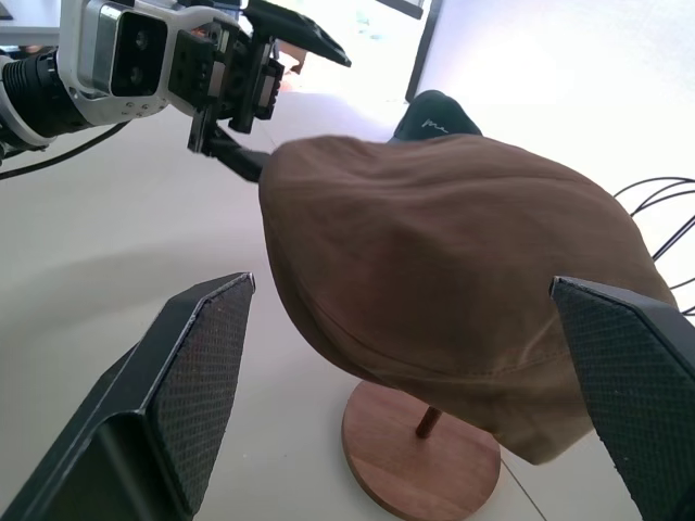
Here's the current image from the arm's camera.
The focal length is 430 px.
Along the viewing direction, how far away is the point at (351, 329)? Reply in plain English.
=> 17.4 cm or so.
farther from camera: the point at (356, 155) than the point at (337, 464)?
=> No
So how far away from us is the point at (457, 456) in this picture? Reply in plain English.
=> It's roughly 37.2 cm from the lens.
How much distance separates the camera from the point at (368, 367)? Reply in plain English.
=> Roughly 17.3 cm.
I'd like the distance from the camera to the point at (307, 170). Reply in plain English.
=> The point at (307, 170) sits about 22.3 cm away.
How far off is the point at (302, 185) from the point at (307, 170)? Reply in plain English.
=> 1.6 cm or so.
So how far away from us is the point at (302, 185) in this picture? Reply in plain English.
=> The camera is 21.0 cm from the point at (302, 185).
